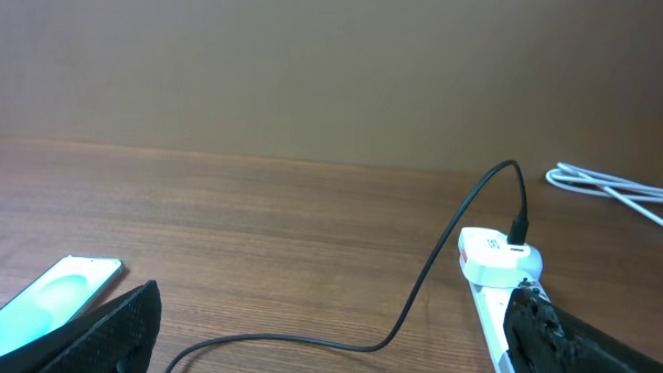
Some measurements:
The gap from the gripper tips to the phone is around 0.347 m.
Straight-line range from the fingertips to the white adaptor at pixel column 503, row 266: 0.281 m.
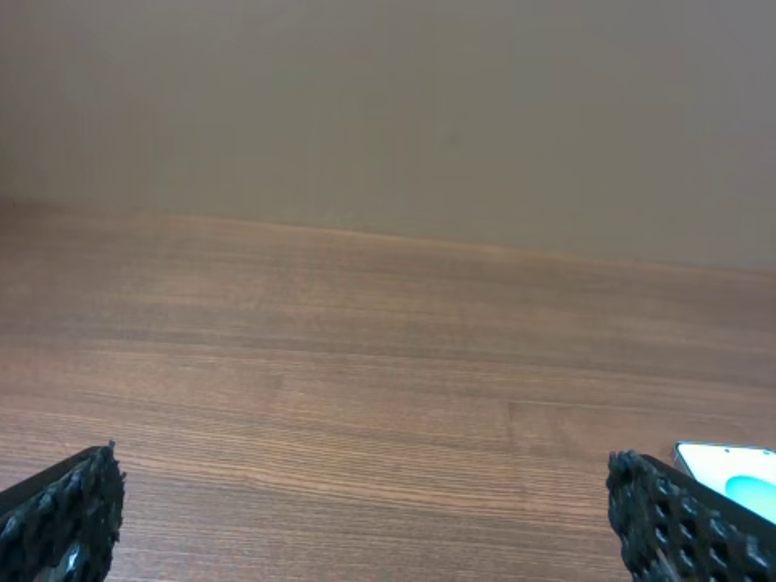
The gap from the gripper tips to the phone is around 0.339 m.
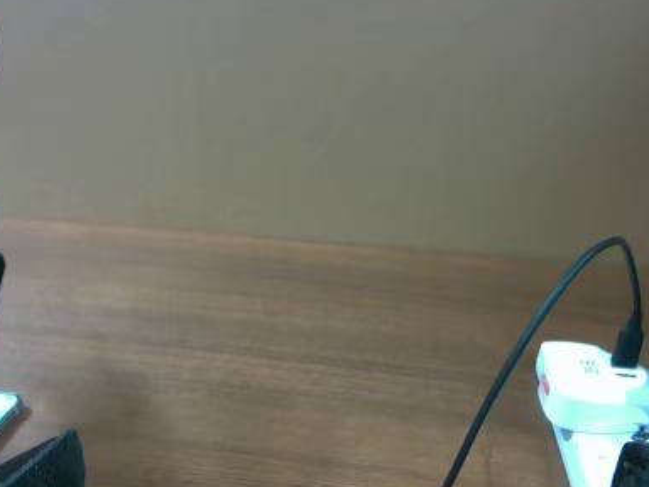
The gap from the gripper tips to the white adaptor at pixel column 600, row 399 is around 0.277 m.
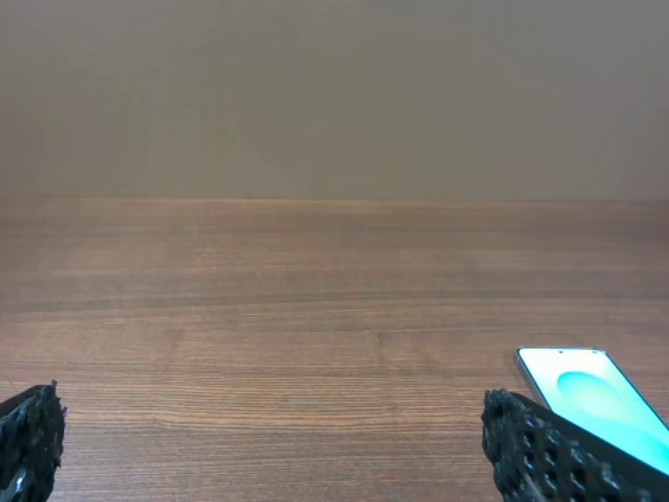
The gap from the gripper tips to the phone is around 0.317 m.
